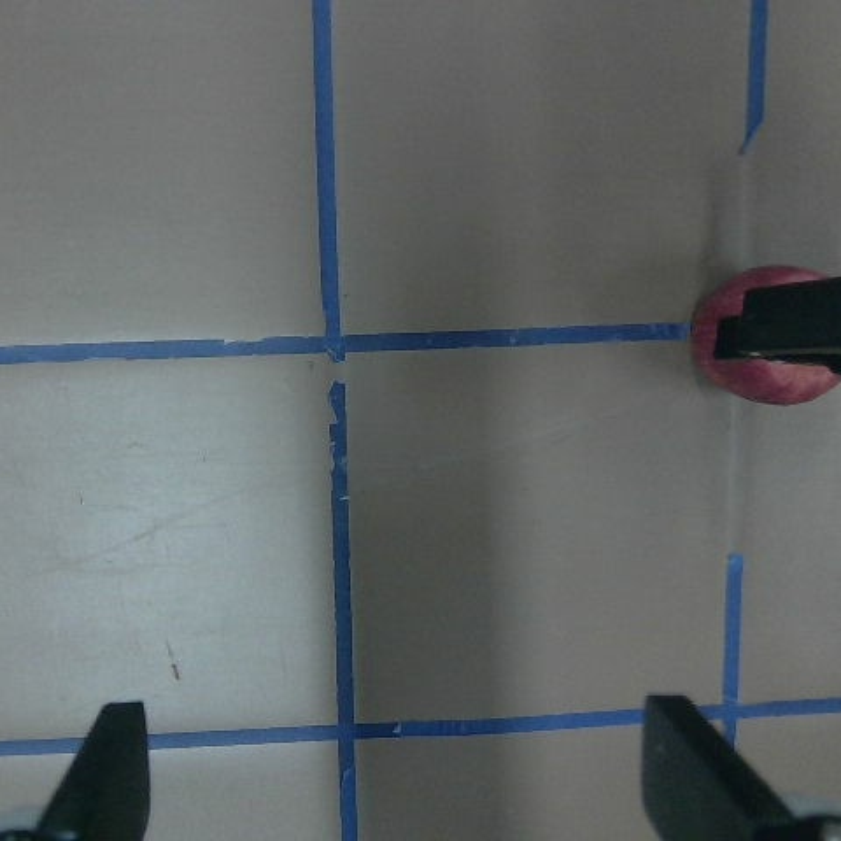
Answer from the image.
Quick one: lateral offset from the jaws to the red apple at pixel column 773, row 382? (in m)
right by 0.217 m
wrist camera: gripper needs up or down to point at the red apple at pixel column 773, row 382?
up
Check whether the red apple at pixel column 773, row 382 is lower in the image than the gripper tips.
no
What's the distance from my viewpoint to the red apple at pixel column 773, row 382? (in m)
around 0.421 m
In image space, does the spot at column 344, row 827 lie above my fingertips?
no
